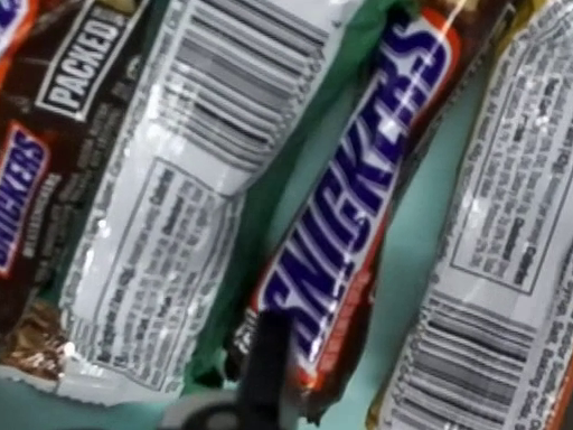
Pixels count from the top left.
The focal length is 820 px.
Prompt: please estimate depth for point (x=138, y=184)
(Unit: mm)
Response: 171 millimetres

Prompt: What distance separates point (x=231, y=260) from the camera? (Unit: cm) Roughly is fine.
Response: 18 centimetres

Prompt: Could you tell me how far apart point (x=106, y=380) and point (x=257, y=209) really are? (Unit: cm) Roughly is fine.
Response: 7 centimetres

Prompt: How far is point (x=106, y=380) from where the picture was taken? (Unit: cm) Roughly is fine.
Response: 21 centimetres

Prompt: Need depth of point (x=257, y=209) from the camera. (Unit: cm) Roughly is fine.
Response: 18 centimetres

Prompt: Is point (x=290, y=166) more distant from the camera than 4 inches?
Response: yes

